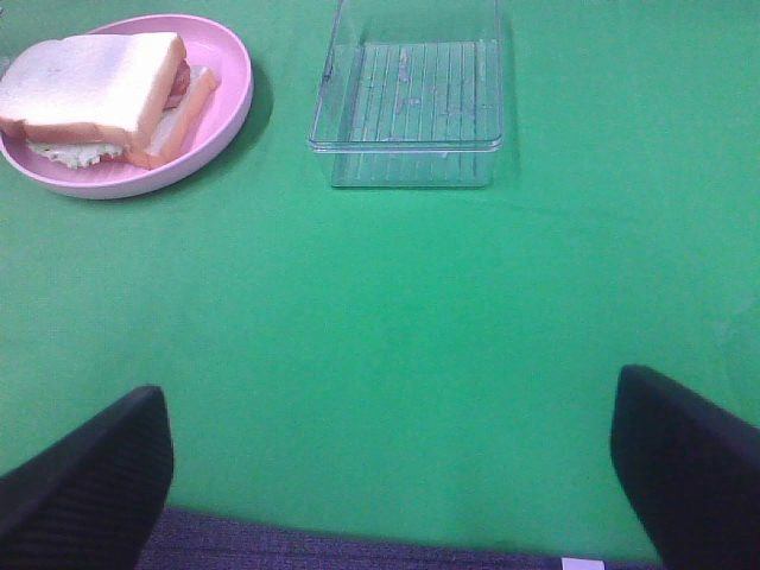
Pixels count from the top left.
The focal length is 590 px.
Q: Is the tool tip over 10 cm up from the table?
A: Yes
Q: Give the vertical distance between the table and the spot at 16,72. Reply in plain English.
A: Measured up from the table, the spot at 16,72 is at 4.2 cm.
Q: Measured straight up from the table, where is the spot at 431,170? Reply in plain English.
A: Measured up from the table, the spot at 431,170 is at 1.9 cm.
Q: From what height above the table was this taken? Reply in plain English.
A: The camera is 32.5 cm above the table.
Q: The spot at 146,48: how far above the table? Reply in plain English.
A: Relative to the table, the height of the spot at 146,48 is 4.4 cm.
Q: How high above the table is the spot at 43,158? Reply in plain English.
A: The spot at 43,158 is 1.6 cm above the table.
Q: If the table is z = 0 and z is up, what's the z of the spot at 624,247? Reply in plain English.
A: The spot at 624,247 is 0.0 cm above the table.
